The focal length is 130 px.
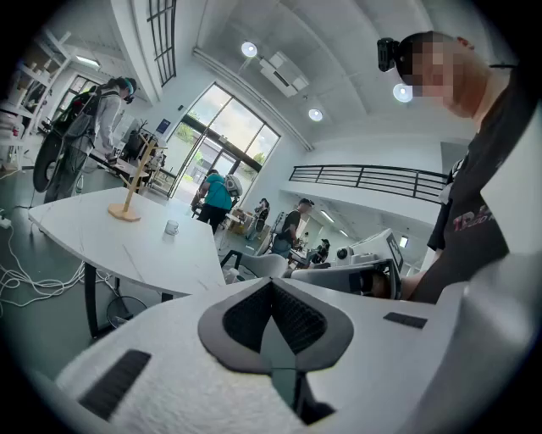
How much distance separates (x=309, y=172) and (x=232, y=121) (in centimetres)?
357.0

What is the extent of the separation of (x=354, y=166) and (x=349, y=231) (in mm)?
3055

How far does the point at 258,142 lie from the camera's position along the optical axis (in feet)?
15.652

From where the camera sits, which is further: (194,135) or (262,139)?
(262,139)

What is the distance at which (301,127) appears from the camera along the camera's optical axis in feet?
15.772

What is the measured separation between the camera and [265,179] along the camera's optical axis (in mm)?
5158

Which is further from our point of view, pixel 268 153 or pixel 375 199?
pixel 268 153

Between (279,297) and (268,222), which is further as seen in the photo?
(268,222)

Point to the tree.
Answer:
[130,191]

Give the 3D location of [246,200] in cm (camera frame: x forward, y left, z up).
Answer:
(503.3, 95.1, 57.9)

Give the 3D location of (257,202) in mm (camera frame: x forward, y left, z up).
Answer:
(5242, 565, 530)

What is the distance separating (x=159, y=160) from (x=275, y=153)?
4223 millimetres

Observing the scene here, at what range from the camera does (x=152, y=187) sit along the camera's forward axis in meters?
3.222

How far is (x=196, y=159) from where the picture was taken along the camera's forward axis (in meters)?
3.918

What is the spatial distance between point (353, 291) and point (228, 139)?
5.275 meters

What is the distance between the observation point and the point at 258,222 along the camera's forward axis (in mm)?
4506

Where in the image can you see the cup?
(172,226)

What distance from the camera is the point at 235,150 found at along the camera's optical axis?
4435mm

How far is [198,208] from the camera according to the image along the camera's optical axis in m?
2.564
